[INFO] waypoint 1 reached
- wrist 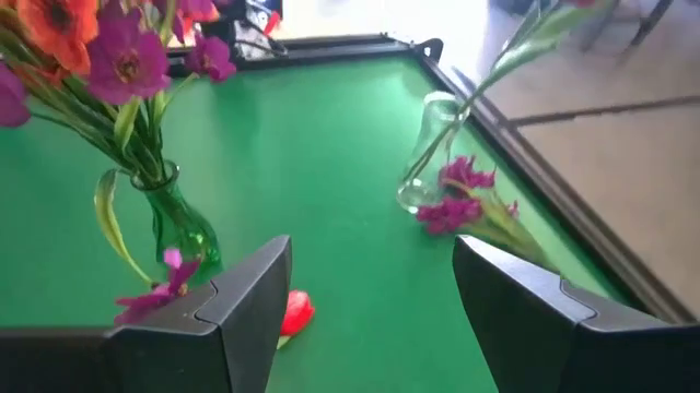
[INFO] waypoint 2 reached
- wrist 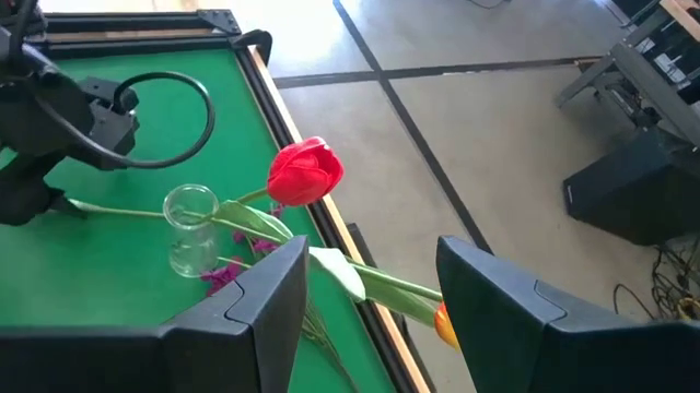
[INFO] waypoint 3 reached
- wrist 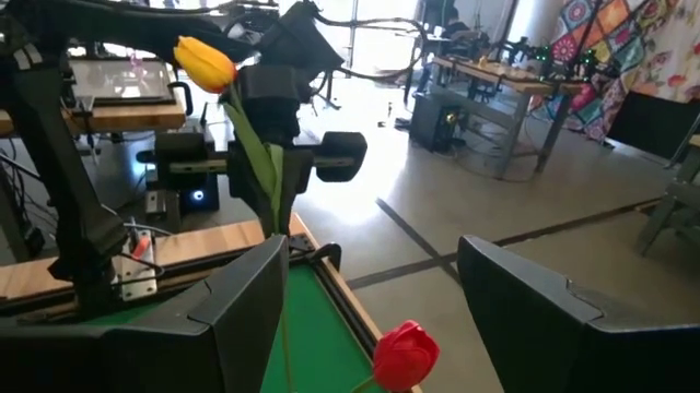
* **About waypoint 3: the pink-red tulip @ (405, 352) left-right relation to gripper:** Right
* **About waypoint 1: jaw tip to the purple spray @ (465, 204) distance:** 318 mm
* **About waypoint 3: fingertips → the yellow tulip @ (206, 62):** 222 mm
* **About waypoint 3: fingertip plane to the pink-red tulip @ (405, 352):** 60 mm
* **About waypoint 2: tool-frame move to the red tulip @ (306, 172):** Left by 31 mm, up by 3 mm and forward by 74 mm
